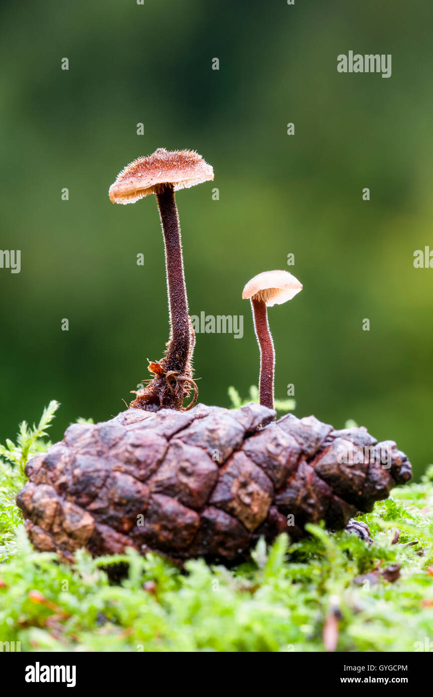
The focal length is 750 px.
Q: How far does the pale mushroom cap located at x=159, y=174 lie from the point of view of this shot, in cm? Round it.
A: Maybe 11 cm.
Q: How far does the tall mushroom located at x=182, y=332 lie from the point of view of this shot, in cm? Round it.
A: Maybe 11 cm.
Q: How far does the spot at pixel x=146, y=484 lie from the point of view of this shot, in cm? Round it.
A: Maybe 8 cm.
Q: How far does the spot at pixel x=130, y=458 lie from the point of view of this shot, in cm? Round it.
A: Maybe 9 cm.
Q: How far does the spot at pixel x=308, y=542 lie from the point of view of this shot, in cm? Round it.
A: Maybe 9 cm.
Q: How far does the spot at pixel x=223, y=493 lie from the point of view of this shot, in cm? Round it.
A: Maybe 8 cm.
